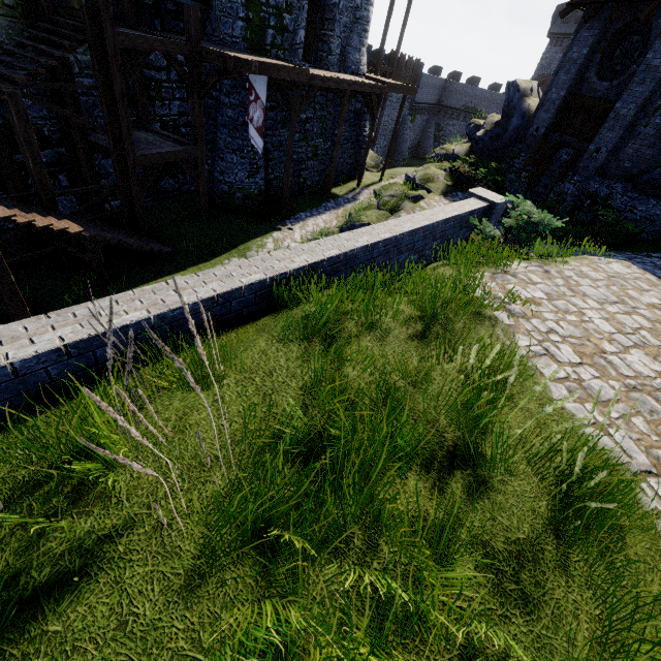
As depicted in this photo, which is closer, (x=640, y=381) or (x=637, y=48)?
(x=640, y=381)

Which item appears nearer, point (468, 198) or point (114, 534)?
point (114, 534)

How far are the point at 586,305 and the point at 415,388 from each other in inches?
163

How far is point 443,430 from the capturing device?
9.69 feet

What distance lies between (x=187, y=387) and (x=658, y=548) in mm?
3892

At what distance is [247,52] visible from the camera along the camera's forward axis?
13977 mm

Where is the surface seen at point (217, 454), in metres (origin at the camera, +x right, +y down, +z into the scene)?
(-0.83, 0.91, 2.43)

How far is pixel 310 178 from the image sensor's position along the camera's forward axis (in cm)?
1992

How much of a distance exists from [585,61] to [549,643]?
2063 cm

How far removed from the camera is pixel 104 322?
318cm

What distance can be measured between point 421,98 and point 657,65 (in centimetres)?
3100

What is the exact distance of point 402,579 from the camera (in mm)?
2000

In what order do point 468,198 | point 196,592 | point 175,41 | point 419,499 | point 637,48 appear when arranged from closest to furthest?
point 196,592 → point 419,499 → point 468,198 → point 175,41 → point 637,48

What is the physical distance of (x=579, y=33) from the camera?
14.3 metres

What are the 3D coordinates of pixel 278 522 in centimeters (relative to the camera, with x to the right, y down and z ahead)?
(-33, 120, 207)

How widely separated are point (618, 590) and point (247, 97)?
17593 mm

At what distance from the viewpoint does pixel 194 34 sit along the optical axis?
35.2 ft

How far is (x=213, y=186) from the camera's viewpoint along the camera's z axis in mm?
16484

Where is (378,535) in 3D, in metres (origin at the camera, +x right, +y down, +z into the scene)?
(0.31, 1.34, 2.17)

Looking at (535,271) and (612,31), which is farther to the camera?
(612,31)

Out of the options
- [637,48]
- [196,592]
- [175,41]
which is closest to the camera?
[196,592]

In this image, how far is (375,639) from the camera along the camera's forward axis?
5.39 feet

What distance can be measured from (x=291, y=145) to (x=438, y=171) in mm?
7965
